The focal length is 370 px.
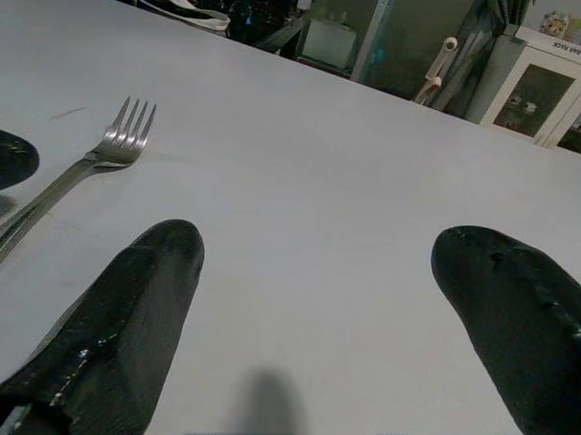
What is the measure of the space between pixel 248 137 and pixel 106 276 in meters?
0.239

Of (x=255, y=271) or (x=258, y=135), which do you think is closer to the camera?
(x=255, y=271)

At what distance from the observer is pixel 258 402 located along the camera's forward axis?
127 millimetres

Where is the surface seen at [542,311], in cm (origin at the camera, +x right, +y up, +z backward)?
(4.5, -1.7, -6.6)

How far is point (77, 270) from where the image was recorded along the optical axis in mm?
148

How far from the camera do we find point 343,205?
0.820 ft

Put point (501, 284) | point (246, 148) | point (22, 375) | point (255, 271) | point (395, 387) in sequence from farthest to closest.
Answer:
point (246, 148)
point (255, 271)
point (395, 387)
point (501, 284)
point (22, 375)

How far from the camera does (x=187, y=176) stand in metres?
0.225

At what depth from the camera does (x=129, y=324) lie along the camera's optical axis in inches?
2.46

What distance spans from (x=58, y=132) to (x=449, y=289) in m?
0.234

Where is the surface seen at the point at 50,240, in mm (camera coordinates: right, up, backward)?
(-102, -10, -156)

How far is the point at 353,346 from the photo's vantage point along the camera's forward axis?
0.514 feet

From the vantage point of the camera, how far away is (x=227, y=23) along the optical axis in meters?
0.671

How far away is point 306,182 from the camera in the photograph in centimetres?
26.3

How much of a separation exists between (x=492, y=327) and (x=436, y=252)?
0.099ft

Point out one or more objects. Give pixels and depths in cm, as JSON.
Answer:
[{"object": "fork", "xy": [97, 158], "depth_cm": 20.9}]

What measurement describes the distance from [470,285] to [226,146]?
0.712 ft

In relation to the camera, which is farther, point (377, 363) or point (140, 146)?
point (140, 146)
